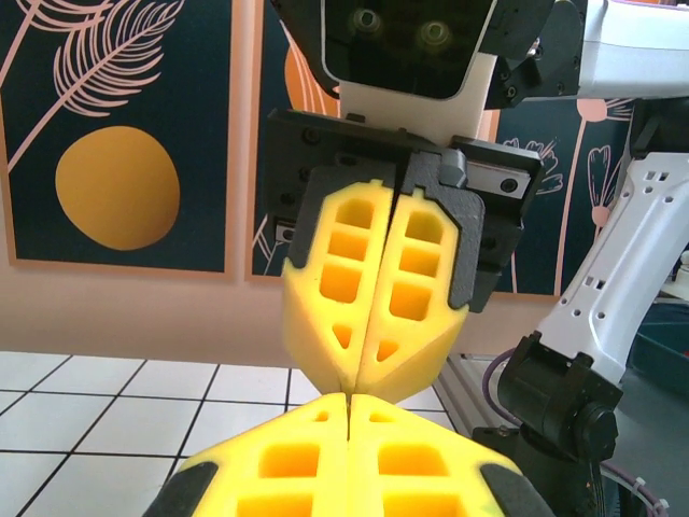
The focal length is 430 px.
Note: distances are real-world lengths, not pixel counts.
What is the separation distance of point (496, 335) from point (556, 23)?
567mm

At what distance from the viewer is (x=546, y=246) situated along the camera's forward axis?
67.8 centimetres

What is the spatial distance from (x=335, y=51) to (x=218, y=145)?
20.97 inches

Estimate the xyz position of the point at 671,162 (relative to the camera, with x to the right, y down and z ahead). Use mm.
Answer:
(268, -80, 343)

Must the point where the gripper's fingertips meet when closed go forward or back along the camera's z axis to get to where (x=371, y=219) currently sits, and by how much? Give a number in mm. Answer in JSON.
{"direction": "forward", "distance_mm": 35}

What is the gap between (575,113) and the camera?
2.086ft

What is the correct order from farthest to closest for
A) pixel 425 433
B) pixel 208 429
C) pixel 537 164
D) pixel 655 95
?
pixel 208 429 → pixel 655 95 → pixel 537 164 → pixel 425 433

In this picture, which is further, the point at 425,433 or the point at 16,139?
the point at 16,139

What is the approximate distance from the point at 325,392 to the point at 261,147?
0.556m

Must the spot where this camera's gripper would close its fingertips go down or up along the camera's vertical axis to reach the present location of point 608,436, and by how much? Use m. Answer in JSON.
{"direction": "down", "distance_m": 0.106}

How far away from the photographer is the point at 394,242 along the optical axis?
4.79 inches

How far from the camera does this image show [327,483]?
0.197 ft

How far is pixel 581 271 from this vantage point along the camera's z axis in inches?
14.36

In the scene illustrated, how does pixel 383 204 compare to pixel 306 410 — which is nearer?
pixel 306 410

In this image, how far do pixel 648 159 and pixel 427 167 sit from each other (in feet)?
1.078

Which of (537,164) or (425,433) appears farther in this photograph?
(537,164)

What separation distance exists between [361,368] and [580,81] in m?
0.252

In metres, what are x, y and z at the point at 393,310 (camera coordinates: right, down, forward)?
(0.014, 0.014, 0.119)

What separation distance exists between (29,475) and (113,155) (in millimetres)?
418

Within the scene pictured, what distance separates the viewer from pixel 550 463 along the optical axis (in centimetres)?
36.0

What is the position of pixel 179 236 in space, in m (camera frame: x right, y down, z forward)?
(-0.246, -0.037, 0.640)

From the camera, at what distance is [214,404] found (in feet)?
1.650

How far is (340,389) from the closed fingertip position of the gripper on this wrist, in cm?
1.1

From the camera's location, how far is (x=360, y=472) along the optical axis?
63mm

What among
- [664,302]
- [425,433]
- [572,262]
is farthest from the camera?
[664,302]

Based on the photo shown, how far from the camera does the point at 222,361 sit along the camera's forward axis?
26.82 inches

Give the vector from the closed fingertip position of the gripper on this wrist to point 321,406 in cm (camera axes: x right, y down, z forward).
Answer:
(-0.6, -0.5, -0.9)
